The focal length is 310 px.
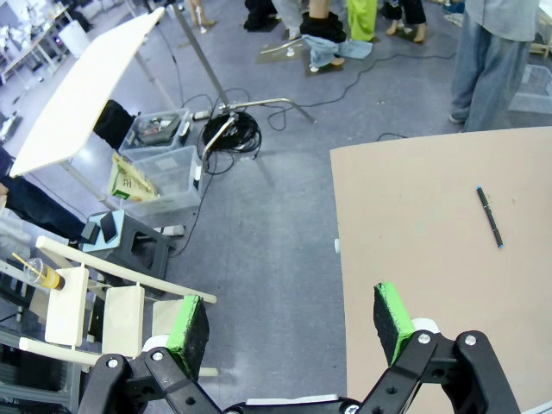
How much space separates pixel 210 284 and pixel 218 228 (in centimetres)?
31.5

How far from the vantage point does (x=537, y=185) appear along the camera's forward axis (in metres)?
0.495

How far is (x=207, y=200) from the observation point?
1827 mm

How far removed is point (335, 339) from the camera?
1.266 meters

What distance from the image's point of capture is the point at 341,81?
2014 millimetres

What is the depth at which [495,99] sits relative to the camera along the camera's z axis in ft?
3.535

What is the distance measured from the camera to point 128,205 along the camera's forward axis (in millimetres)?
1833

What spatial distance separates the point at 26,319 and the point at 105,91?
1966 millimetres

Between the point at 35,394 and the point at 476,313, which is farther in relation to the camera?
the point at 35,394

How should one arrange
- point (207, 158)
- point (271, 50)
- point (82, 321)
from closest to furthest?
point (82, 321), point (207, 158), point (271, 50)

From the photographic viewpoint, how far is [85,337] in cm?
157.3

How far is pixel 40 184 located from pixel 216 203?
2.163 meters

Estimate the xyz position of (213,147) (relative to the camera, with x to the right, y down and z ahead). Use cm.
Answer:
(-40.8, -41.6, 199.5)

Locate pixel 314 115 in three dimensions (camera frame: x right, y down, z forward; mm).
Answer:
(246, -615, 1925)

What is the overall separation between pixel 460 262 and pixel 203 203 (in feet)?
5.043

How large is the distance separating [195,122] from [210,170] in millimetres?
521

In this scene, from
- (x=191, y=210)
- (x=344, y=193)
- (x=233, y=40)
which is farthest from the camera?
(x=233, y=40)

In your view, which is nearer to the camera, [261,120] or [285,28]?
[261,120]

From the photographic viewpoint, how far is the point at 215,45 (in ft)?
8.962

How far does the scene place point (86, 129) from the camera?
3.473ft

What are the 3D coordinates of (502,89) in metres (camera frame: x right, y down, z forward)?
(0.965, -0.521, 1.011)

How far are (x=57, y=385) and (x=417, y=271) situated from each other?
1.992m
